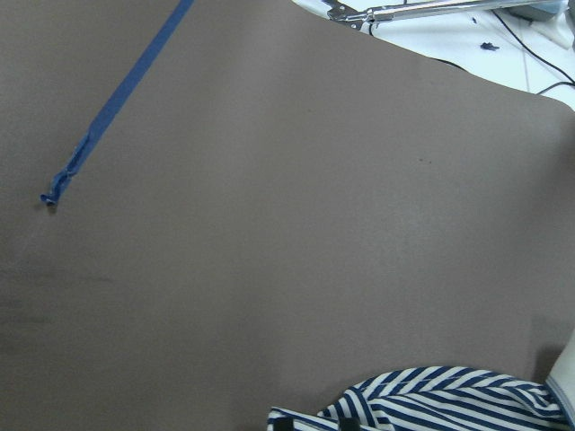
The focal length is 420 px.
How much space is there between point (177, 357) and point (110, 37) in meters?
0.23

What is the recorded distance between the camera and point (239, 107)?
11.62 inches

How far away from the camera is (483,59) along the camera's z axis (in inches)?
23.63

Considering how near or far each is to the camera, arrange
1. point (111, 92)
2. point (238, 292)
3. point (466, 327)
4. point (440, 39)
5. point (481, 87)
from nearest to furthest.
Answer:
point (238, 292), point (466, 327), point (111, 92), point (481, 87), point (440, 39)

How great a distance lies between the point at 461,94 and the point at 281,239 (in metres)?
0.23

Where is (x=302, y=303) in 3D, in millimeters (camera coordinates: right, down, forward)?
(8, 48, 233)

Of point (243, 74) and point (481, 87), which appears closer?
point (243, 74)

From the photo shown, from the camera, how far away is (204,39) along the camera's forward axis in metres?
0.32

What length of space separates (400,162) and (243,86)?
0.13m

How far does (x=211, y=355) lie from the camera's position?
20.8 cm

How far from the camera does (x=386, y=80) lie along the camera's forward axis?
0.35 metres

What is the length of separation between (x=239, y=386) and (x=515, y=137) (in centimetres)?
30.0

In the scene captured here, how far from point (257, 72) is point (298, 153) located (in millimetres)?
80

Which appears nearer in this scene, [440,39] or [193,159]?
[193,159]

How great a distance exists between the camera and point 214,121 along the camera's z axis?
0.930 ft

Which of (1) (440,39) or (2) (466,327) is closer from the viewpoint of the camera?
(2) (466,327)

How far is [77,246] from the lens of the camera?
0.22m

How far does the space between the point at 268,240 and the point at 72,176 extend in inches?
4.63

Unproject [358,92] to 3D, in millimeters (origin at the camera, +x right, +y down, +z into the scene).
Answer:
(57, -100, 333)

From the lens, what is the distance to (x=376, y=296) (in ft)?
0.81

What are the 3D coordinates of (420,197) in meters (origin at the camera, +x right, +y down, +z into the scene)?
(0.093, -0.015, 0.293)

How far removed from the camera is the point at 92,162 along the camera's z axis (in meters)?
0.25

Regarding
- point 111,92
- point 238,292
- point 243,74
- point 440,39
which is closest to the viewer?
point 238,292
